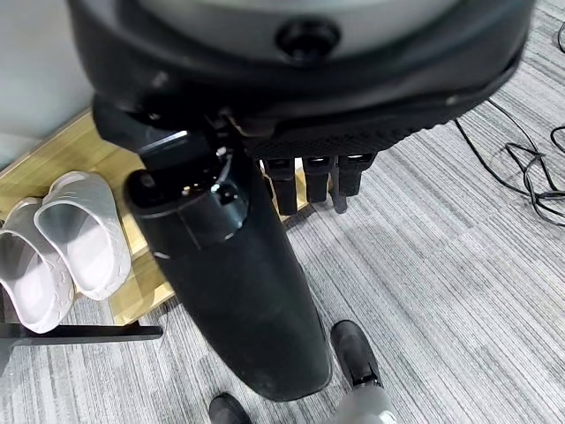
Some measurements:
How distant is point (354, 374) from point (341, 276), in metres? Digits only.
0.184
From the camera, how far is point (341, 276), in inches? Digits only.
22.7
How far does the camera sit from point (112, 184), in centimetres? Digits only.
43.2
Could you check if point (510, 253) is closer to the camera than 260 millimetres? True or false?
false
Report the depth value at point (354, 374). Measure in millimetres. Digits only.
492
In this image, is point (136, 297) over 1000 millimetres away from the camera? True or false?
false
